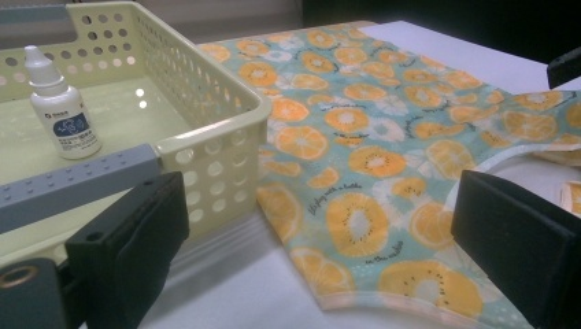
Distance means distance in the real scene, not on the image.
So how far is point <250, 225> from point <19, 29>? 1403 mm
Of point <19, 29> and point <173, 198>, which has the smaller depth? Point <173, 198>
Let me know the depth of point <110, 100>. 313 mm
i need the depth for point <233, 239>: 196 mm
